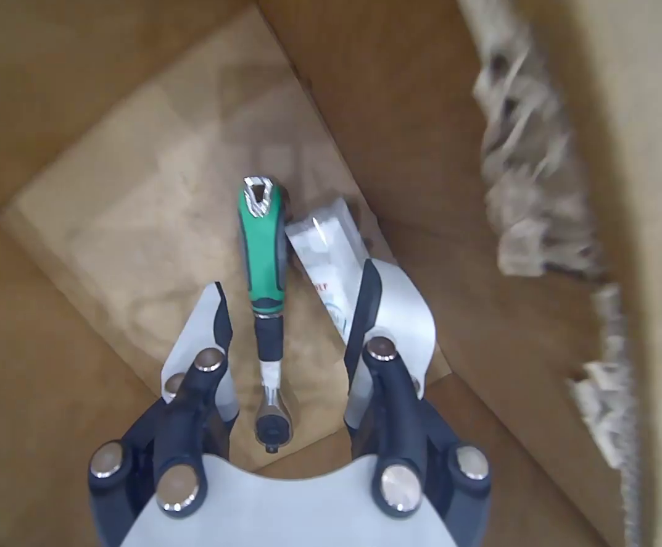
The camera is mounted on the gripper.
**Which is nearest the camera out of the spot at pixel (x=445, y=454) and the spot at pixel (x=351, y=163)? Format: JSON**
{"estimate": "spot at pixel (x=445, y=454)"}

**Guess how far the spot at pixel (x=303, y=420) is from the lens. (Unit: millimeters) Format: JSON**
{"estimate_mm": 256}

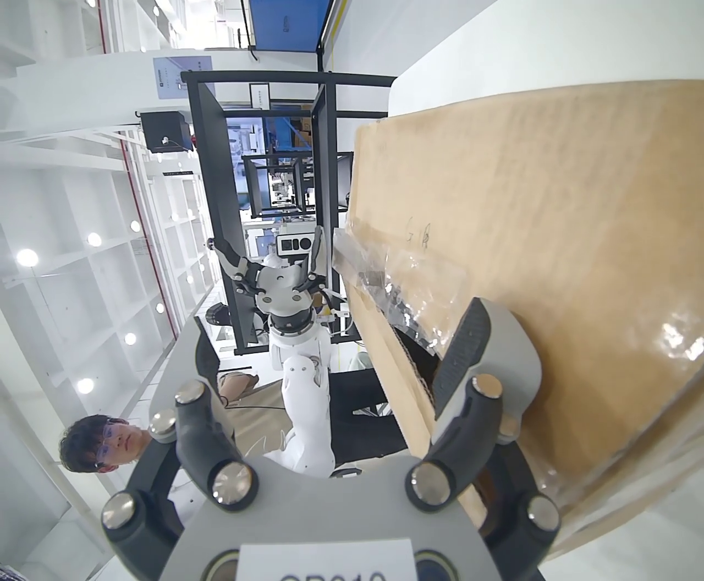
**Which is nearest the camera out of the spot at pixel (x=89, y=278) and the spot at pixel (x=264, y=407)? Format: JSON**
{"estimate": "spot at pixel (x=264, y=407)"}

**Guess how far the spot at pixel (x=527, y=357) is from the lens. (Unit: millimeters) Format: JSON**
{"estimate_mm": 75}

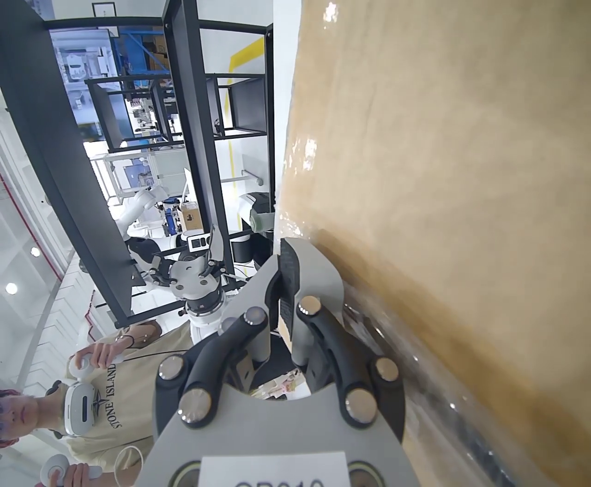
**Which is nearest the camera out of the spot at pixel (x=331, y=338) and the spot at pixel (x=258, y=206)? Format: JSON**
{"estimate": "spot at pixel (x=331, y=338)"}

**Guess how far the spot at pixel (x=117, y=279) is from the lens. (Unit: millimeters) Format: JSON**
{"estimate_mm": 609}

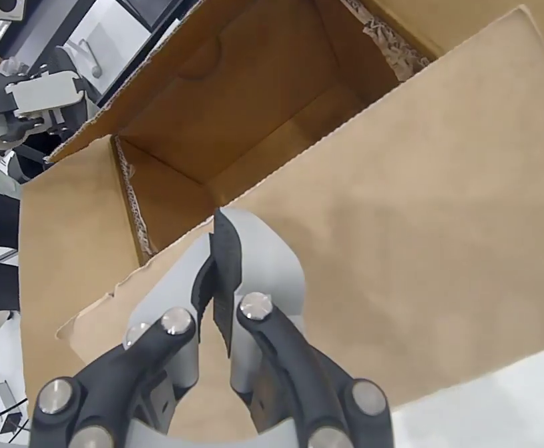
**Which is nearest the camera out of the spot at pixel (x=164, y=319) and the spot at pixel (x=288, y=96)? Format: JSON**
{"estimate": "spot at pixel (x=164, y=319)"}

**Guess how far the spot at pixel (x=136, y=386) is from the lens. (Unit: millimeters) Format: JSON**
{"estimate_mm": 68}

